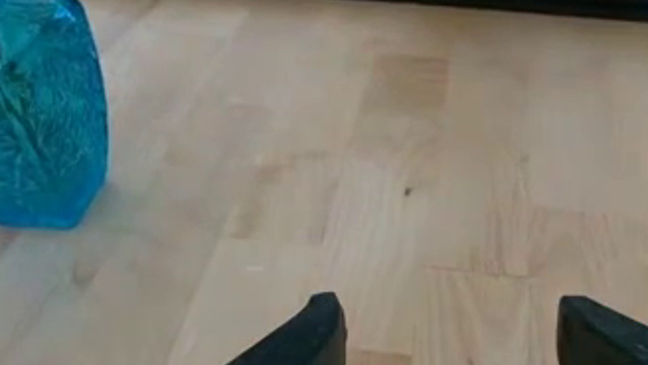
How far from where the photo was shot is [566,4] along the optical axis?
1.408ft

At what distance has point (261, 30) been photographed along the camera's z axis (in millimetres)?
439

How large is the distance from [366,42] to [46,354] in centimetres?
26.3

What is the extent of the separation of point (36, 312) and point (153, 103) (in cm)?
14.8

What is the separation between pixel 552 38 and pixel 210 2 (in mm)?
237

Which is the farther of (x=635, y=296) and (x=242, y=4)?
(x=242, y=4)

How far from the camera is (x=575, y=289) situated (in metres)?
0.26

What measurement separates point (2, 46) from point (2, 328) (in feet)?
0.37

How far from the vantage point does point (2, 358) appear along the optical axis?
0.26 metres

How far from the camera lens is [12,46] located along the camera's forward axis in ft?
0.85

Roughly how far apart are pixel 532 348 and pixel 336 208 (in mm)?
114

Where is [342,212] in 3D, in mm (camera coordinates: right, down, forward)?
(10, 14, 307)

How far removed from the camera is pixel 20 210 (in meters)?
0.30

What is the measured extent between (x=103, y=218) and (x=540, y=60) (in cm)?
26.9

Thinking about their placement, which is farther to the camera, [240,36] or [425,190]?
[240,36]

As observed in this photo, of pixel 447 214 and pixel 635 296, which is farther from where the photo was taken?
pixel 447 214

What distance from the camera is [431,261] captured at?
0.922ft

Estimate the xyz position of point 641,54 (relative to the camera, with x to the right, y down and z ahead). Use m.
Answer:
(0.202, -0.082, 0.393)

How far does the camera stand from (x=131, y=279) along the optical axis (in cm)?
28.7

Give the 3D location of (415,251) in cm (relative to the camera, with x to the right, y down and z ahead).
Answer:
(4.2, 3.1, 28.6)

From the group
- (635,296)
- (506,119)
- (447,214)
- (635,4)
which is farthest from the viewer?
(635,4)

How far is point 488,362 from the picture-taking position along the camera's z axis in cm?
24.1

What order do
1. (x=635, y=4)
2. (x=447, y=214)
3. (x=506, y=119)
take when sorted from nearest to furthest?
(x=447, y=214) → (x=506, y=119) → (x=635, y=4)
